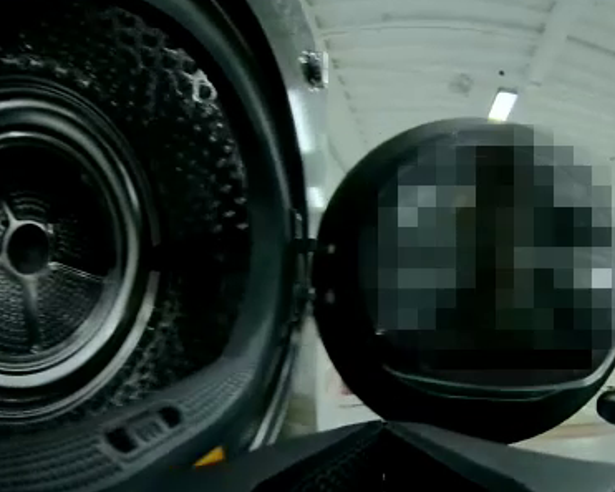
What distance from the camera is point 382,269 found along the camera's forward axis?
0.32m

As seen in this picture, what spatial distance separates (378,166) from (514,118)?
3.38 metres

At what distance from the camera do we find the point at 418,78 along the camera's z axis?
230.0 cm

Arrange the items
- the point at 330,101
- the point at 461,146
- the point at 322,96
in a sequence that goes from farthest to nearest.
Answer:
1. the point at 330,101
2. the point at 322,96
3. the point at 461,146

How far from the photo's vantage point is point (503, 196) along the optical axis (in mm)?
273

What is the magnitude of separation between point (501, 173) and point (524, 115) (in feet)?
10.76

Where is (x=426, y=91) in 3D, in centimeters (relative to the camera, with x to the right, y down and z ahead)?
(119.3, -177.5, 243.9)

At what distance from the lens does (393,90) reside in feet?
8.42

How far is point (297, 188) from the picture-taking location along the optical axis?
35.4 cm

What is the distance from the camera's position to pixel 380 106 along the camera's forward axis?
2.90 m

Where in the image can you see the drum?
(19,252)

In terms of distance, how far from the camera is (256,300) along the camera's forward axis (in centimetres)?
32.2

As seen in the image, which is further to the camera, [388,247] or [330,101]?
[330,101]

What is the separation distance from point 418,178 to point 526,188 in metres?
0.15

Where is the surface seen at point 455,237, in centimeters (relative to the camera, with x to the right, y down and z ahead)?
(19.0, -1.7, 29.2)

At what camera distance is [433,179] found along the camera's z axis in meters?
0.30

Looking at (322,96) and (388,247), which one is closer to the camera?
(388,247)

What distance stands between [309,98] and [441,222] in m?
0.26
